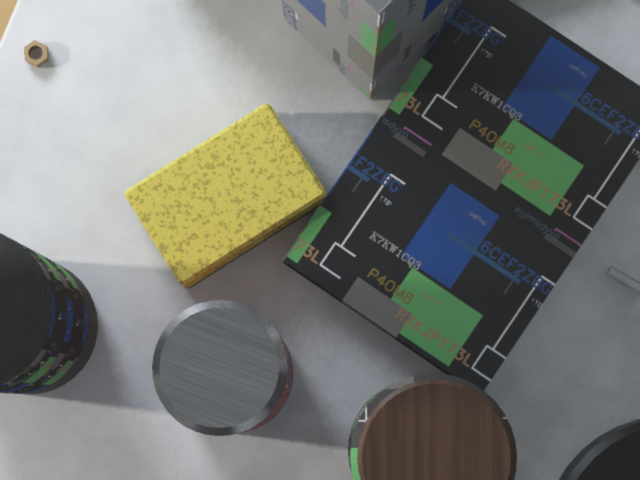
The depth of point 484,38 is 0.912 m.
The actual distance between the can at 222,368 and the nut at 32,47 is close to 0.248 m.
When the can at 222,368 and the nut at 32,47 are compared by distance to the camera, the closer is the can.
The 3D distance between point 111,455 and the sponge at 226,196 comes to 0.158 m.
